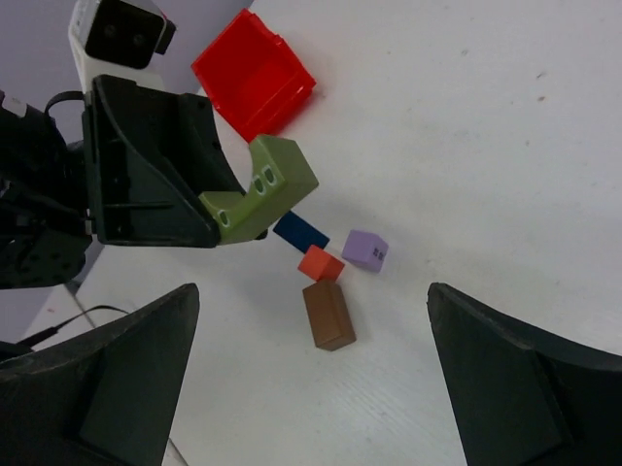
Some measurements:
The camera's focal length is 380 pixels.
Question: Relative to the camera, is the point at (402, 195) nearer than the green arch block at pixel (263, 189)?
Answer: No.

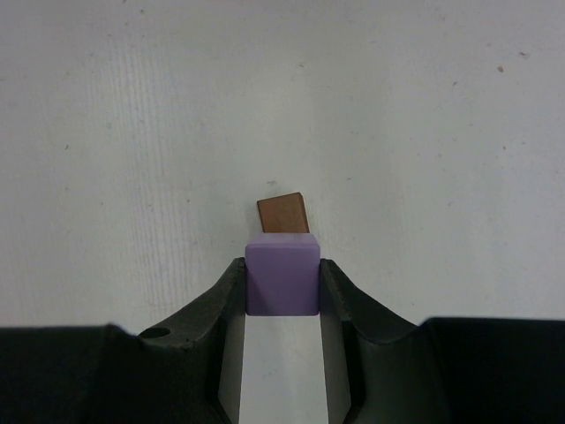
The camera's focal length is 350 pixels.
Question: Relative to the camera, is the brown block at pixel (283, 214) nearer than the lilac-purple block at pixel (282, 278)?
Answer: No.

